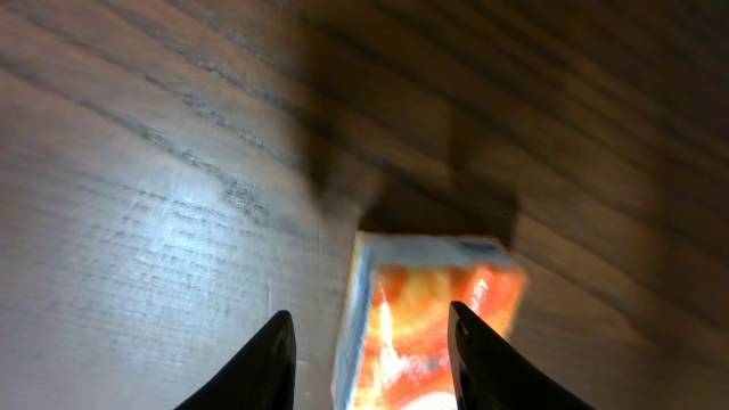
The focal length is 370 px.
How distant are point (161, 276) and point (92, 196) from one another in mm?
32

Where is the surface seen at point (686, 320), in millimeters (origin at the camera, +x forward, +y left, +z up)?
(169, -150, -54)

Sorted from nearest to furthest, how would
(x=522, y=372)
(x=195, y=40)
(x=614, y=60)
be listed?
1. (x=522, y=372)
2. (x=195, y=40)
3. (x=614, y=60)

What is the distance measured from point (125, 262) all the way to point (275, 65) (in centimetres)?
7.8

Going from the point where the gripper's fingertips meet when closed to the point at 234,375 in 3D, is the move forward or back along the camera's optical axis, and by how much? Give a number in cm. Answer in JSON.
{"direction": "back", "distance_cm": 3.1}

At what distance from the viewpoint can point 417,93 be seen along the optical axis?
11.1 cm

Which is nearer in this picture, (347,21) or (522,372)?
(522,372)

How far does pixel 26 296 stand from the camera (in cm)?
11.5

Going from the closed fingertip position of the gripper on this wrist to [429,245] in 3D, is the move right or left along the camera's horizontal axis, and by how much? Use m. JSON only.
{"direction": "right", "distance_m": 0.023}

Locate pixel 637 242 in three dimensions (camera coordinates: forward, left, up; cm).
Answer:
(14.6, -11.0, -1.5)

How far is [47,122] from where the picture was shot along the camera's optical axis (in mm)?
98

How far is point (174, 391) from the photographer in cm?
13.9

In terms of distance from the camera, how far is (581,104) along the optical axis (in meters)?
0.120

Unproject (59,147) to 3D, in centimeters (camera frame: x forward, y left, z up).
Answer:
(10.1, 8.3, 1.5)

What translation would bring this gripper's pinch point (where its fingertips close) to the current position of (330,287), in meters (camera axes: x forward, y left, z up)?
(0.037, 0.011, 0.005)

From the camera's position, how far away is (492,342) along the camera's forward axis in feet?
0.232

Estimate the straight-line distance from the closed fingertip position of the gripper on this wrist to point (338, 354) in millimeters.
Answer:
48

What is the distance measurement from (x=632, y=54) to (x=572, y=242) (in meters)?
0.067

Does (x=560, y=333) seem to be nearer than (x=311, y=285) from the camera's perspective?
No

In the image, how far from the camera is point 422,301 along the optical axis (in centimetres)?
10.8

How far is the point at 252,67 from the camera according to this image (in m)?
0.101

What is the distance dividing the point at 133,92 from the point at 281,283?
73 mm

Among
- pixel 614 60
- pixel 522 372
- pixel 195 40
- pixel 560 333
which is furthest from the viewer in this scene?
pixel 560 333

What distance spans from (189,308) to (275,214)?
46 mm

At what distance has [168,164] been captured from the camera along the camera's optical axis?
0.107 meters

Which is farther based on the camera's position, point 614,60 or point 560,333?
point 560,333

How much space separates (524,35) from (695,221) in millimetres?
109
